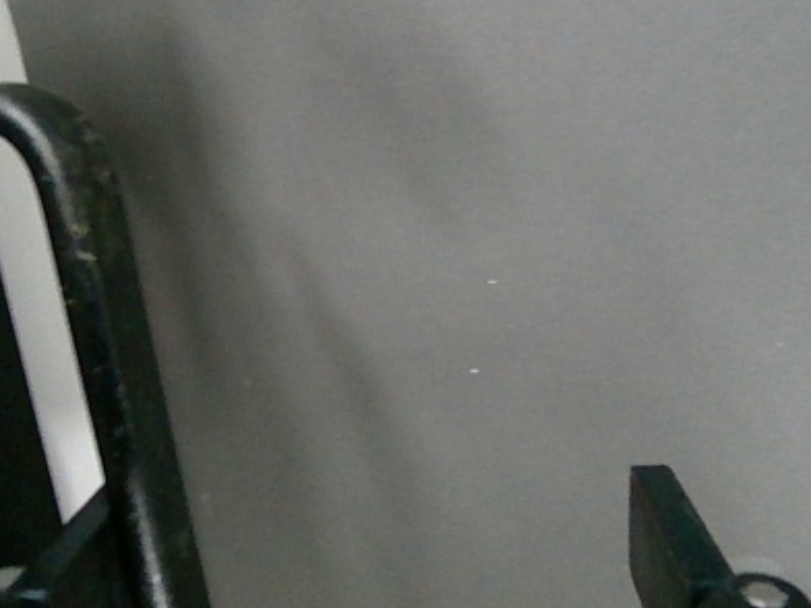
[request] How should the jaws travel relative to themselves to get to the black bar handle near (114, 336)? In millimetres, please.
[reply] left: 44, up: 46 and back: 31
